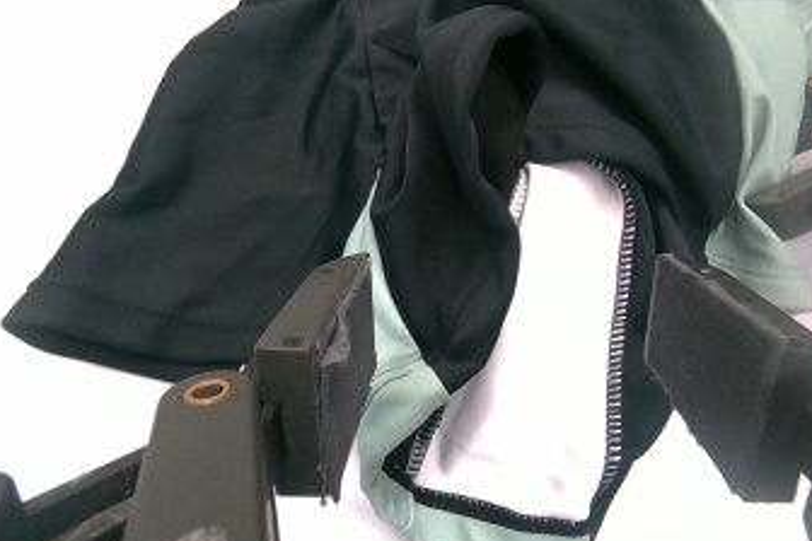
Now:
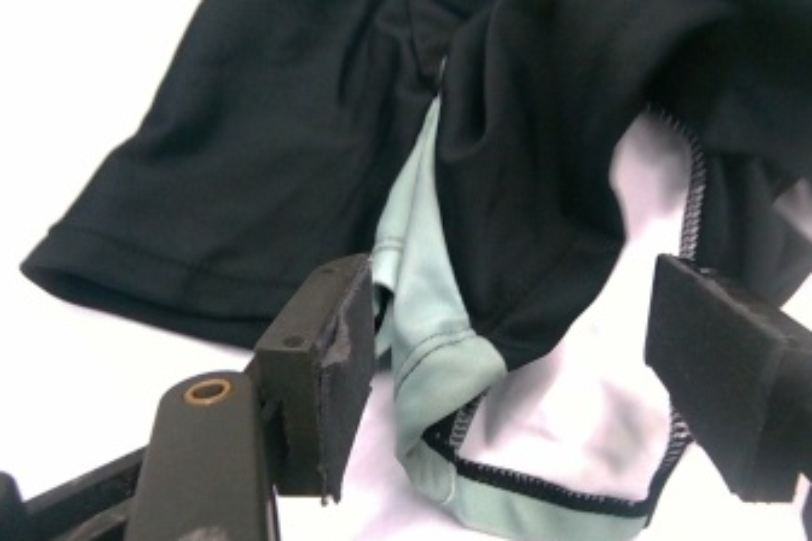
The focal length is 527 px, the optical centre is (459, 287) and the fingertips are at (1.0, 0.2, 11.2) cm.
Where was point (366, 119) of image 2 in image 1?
[328, 167]
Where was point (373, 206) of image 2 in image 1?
[334, 249]
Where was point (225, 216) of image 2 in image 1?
[196, 265]
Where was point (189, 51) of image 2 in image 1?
[160, 111]
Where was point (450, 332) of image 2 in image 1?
[399, 366]
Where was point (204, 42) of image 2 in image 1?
[174, 100]
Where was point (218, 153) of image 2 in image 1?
[189, 205]
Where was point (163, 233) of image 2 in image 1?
[136, 284]
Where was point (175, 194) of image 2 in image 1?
[147, 247]
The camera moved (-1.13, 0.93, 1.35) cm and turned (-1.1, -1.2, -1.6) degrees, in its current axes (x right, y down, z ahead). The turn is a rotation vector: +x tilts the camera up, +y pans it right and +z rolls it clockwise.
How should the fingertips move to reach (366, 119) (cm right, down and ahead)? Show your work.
Match in image 1: (328, 167)
Lens distortion: small
Without the rotation = (328, 167) rotated by (1.1, 1.2, 1.6) degrees = (343, 153)
Disparity in y = 153 - 119 = 34 px
Pixels from centre = 153 - 287 = -134 px
Depth = (focal length * move down - pixels from centre * move ahead) / disparity = (527 * 0.93 - (-134) * 1.35) / 34 = (490.11 - (-180.9)) / 34 = 671.01 / 34 = 19.7 cm
Right of the camera = (x - centre x) * depth / focal length = (366 - 459) * 19.7 / 527 = -3.5 cm
Down from the camera = (y - centre y) * depth / focal length = (119 - 287) * 19.7 / 527 = -6.3 cm
From the fingertips = (right, down, depth) - fingertips = (-3.5, -6.3, 19.7) - (1.0, 0.2, 11.2) = (-4.5, -6.5, 8.5) cm
Between the fingers? no
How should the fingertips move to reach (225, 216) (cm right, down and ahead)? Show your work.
Match in image 1: (196, 265)
Lens distortion: small
Without the rotation = (196, 265) rotated by (1.1, 1.2, 1.6) degrees = (210, 248)
Disparity in y = 248 - 216 = 32 px
Pixels from centre = 248 - 287 = -39 px
Depth = (focal length * move down - pixels from centre * move ahead) / disparity = (527 * 0.93 - (-39) * 1.35) / 32 = (490.11 - (-52.65)) / 32 = 542.76 / 32 = 17.0 cm
Right of the camera = (x - centre x) * depth / focal length = (225 - 459) * 17.0 / 527 = -7.5 cm
Down from the camera = (y - centre y) * depth / focal length = (216 - 287) * 17.0 / 527 = -2.3 cm
From the fingertips = (right, down, depth) - fingertips = (-7.5, -2.3, 17.0) - (1.0, 0.2, 11.2) = (-8.5, -2.5, 5.8) cm
Between the fingers? no
